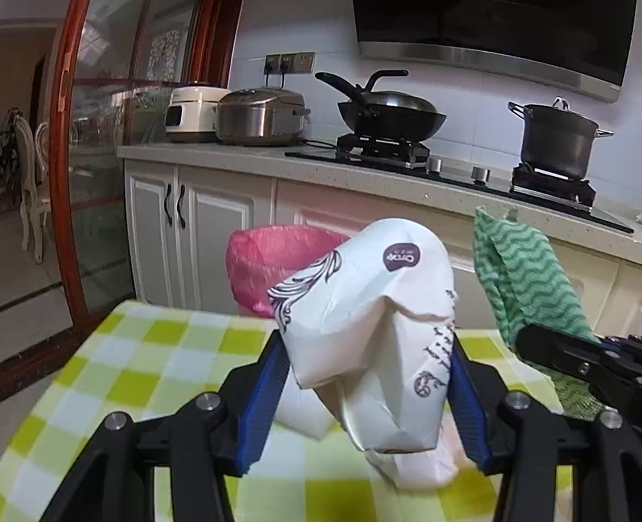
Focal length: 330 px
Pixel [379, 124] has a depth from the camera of 77 centimetres.
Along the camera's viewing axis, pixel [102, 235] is 126 centimetres out.
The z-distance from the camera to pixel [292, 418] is 29 centimetres.
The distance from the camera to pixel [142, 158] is 98 centimetres.
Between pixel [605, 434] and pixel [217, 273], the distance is 98 centimetres.
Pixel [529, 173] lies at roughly 64 centimetres from the camera.
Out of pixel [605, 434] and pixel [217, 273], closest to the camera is pixel [605, 434].
